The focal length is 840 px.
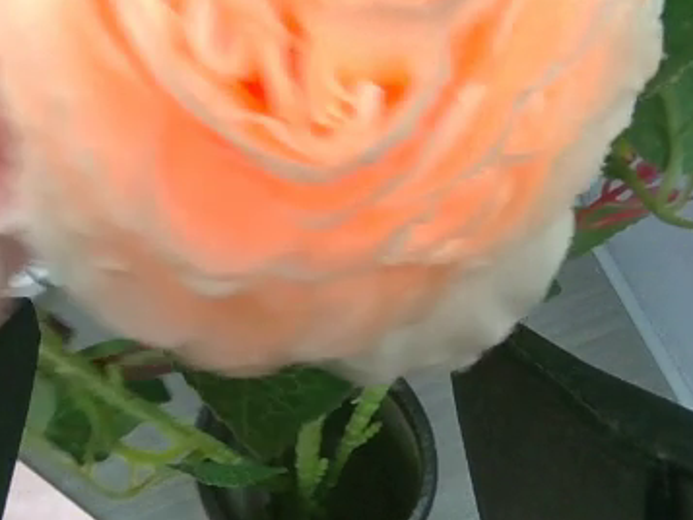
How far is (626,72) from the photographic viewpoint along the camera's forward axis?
7.8 cm

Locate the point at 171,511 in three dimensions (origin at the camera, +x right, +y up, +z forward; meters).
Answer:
(-0.092, -0.131, 0.436)

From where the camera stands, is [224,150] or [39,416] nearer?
[224,150]

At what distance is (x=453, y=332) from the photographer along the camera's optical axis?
84 millimetres

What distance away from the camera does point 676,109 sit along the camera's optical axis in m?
0.129

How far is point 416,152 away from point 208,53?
0.020 metres

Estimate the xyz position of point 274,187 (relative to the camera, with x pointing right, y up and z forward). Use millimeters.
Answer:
(-6, 6, 72)

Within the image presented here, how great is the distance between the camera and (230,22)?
6.8cm

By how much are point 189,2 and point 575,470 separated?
66 millimetres

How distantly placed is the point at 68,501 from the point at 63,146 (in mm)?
404

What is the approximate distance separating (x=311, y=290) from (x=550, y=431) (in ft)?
0.142

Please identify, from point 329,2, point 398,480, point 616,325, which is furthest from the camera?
point 616,325

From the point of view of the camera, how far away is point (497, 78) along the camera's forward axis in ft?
0.243

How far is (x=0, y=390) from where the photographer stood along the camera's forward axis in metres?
0.127

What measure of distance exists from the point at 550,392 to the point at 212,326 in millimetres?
47

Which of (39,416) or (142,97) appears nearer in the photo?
(142,97)

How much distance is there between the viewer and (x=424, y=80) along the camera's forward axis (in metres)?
0.072

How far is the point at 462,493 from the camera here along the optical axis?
44.6cm

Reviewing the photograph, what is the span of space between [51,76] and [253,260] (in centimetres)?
2.4

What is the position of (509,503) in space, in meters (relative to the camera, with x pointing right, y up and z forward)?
(0.022, -0.034, 0.122)

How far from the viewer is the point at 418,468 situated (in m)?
0.255

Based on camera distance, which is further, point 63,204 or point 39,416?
point 39,416

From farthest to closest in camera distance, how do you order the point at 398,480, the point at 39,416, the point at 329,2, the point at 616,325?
the point at 616,325 → the point at 398,480 → the point at 39,416 → the point at 329,2
